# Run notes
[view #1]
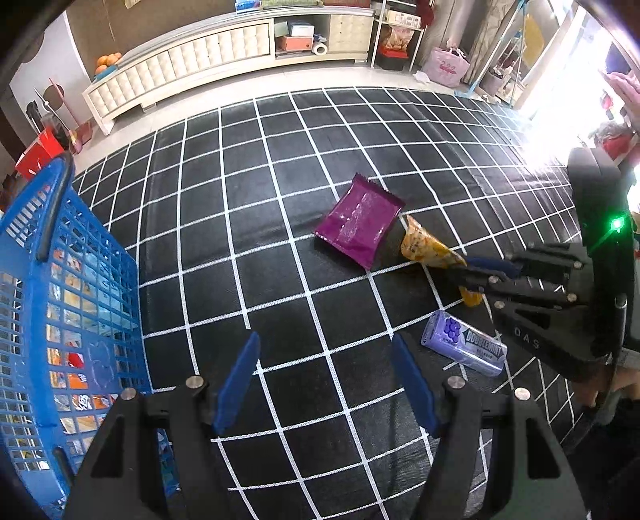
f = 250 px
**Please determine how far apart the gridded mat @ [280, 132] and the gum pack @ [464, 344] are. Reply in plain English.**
approx 28.2 cm

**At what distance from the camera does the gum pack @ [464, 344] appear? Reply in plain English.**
Its depth is about 15.6 cm.

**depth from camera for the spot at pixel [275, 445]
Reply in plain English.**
14.2 cm or so.

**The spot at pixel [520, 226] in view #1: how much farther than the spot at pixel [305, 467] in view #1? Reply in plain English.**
The gap is 9.2 cm.

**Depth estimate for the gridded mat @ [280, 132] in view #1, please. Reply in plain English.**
Somewhere near 25.2 cm.

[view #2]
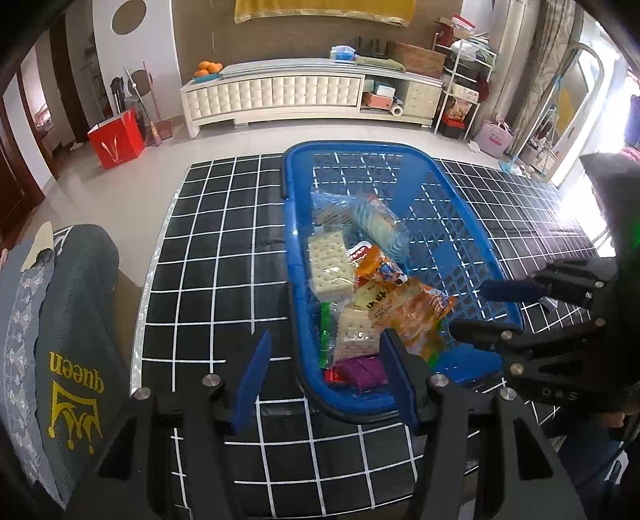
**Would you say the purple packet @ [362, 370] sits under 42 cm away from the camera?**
yes

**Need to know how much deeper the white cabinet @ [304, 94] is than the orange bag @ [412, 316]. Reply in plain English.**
Close to 100.7 cm.

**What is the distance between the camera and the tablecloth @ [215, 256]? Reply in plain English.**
Estimated at 31.5 cm.

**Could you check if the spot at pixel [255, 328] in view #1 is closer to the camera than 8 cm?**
no

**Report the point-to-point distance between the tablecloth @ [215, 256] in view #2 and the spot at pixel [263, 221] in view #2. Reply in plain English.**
I'd say 8.8 cm.

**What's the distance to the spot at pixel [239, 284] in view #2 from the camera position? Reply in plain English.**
About 29.5 cm.

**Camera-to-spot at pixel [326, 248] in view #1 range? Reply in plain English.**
Around 20.1 cm.

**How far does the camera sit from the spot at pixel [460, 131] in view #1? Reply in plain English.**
28.5 cm from the camera.

